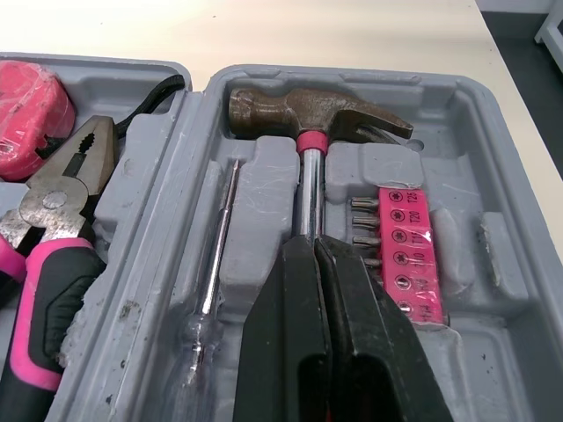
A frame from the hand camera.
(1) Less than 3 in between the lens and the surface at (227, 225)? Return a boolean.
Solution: false
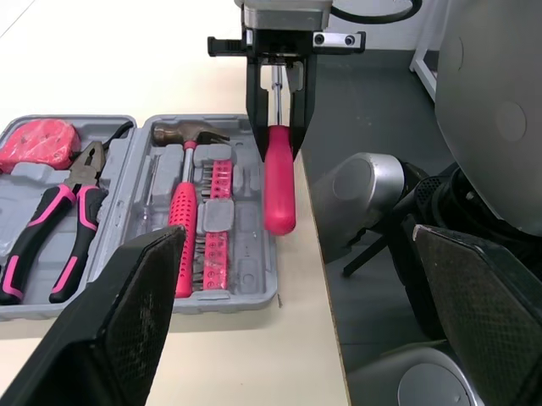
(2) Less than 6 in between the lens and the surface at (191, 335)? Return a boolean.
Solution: false
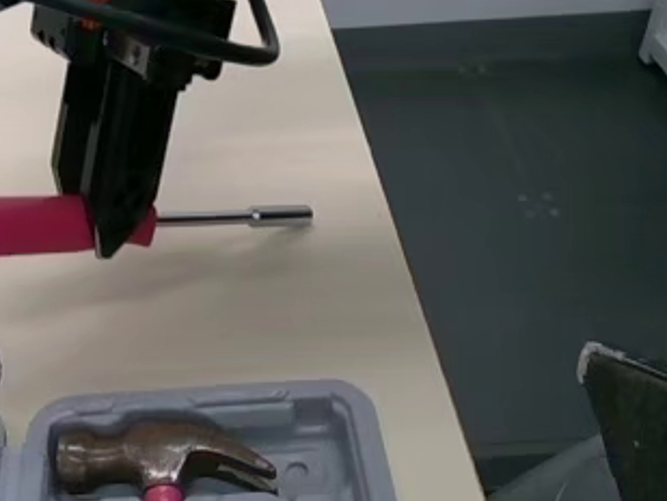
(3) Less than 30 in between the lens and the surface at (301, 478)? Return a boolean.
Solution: true
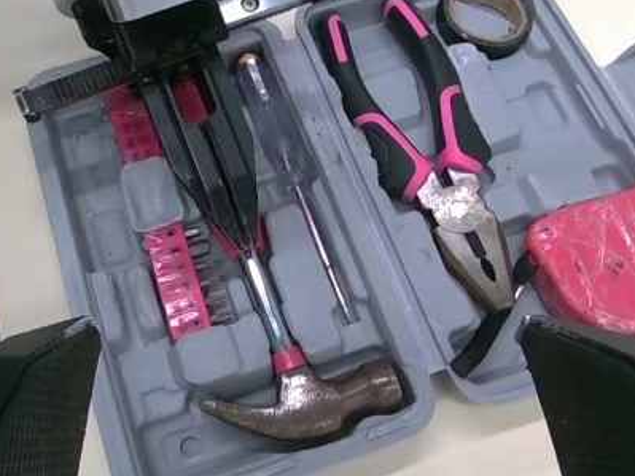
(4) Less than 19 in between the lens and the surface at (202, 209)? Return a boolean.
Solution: true
